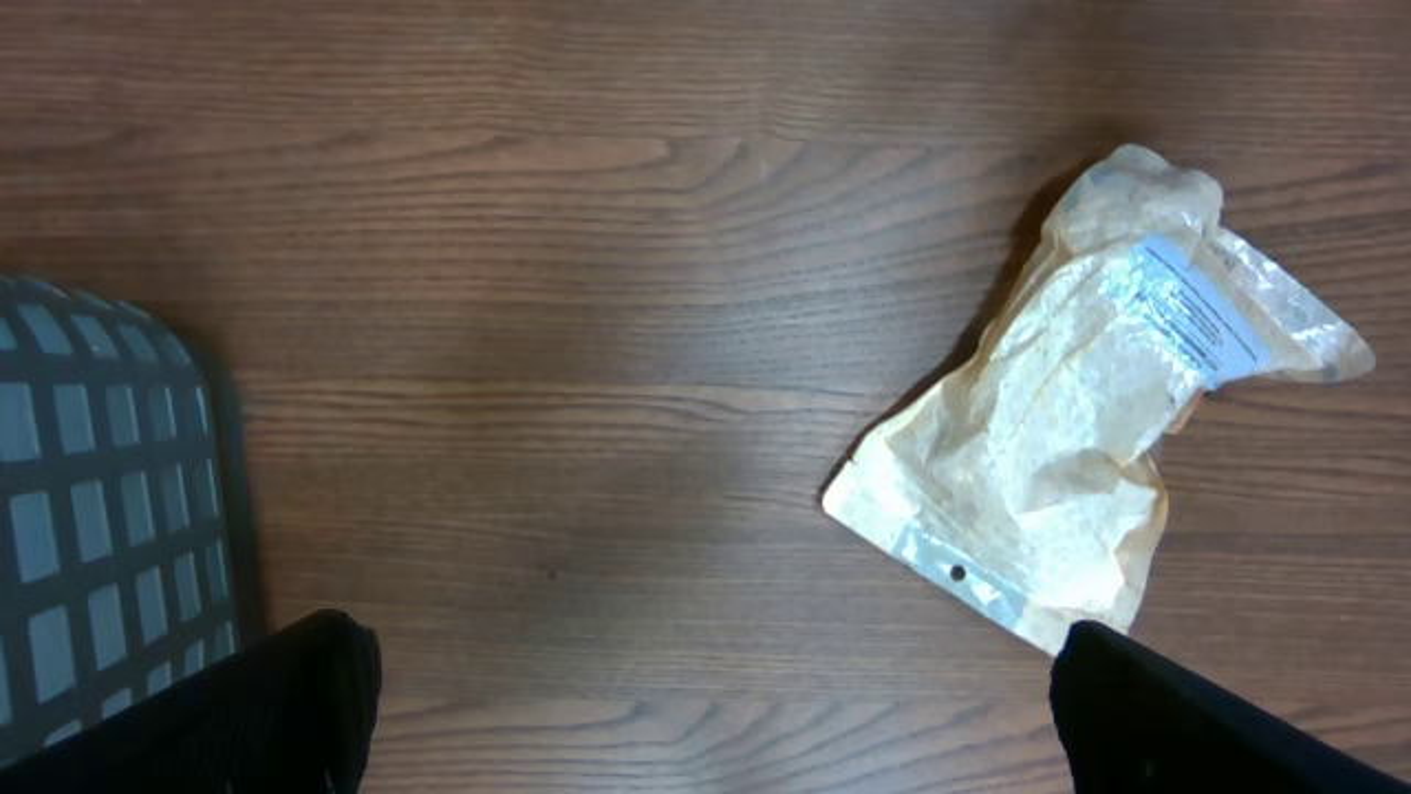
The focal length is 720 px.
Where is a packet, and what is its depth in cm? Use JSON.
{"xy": [997, 486], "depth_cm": 33.1}
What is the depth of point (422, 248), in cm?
35.5
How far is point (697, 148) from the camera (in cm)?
35.7
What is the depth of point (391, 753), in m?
0.36
